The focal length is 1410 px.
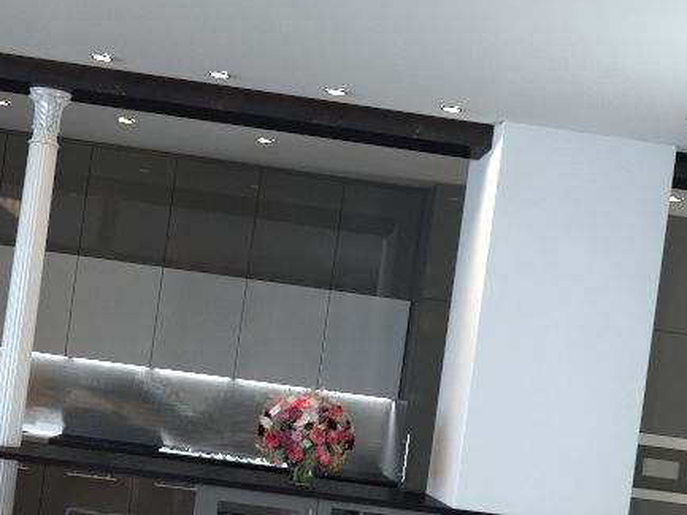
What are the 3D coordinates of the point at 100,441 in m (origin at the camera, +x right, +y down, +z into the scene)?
(-1.71, 1.29, 9.80)

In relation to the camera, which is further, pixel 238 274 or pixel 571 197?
pixel 238 274

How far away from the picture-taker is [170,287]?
32.7 feet

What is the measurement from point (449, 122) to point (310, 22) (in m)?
1.88

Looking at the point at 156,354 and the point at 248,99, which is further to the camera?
the point at 156,354

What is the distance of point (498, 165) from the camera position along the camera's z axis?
24.6 feet

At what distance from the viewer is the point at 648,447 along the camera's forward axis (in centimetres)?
974

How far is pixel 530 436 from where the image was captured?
739 centimetres

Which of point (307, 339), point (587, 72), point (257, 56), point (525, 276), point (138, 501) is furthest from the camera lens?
point (307, 339)

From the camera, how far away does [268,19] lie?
240 inches

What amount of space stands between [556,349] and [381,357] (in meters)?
2.75

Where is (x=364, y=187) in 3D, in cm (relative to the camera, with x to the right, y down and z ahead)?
(15, -49, 1014)

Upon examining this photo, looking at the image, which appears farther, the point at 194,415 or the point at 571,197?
the point at 194,415

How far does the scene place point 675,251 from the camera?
9.88 meters

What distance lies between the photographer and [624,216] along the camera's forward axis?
7.54 meters

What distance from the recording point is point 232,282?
1000 cm

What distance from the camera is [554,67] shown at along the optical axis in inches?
247

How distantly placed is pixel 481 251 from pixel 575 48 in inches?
75.1

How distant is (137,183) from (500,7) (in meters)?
4.98

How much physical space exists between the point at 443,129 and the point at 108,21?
2097 millimetres

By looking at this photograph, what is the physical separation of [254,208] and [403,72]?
349cm

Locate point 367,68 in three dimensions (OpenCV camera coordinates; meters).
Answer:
(0.11, -0.88, 6.76)

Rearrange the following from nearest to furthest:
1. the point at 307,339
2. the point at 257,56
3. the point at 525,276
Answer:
the point at 257,56, the point at 525,276, the point at 307,339
